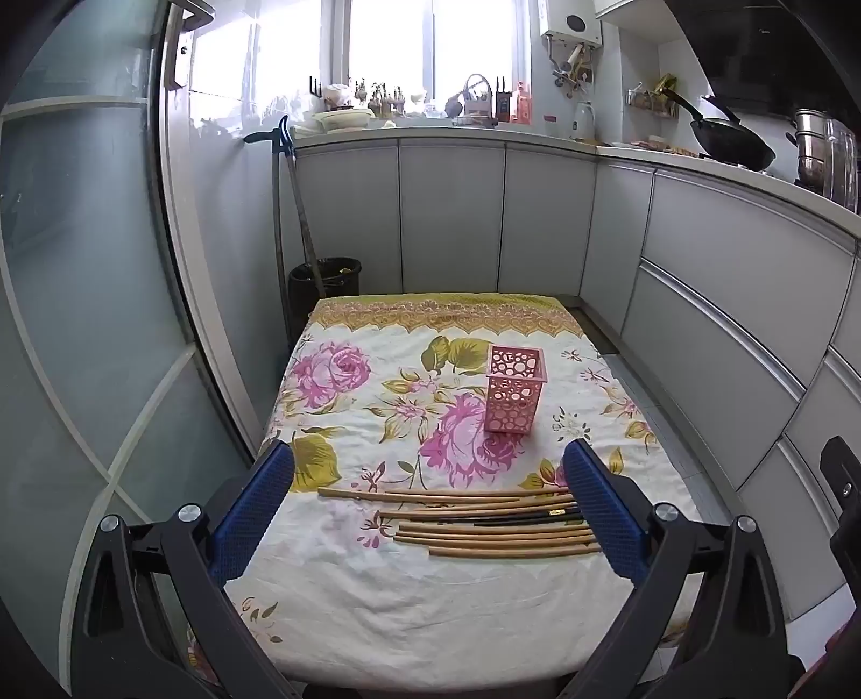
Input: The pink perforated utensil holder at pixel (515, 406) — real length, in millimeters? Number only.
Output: 120
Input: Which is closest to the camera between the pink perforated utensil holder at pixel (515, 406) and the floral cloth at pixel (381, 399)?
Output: pink perforated utensil holder
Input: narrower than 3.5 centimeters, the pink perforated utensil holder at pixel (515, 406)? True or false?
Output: false
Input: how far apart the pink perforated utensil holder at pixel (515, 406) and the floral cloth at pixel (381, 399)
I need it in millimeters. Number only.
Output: 209
